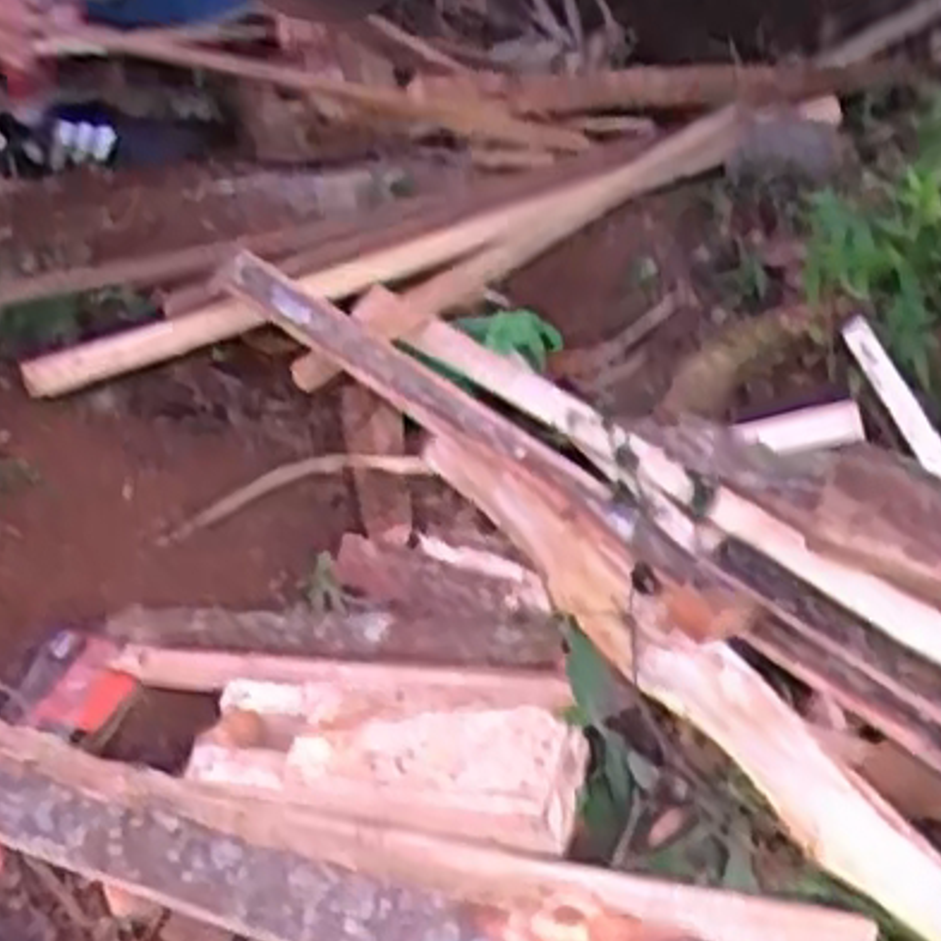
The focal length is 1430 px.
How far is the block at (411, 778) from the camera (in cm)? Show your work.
Opposite edges: (198, 738), (578, 811)
Actual size: about 27.0 cm
Apparent size = sqrt((578 - 198)^2 + (811 - 738)^2) = 387 px
Depth = focal length * actual size / apparent size = 1430 * 27.0 / 387 = 99.8 cm
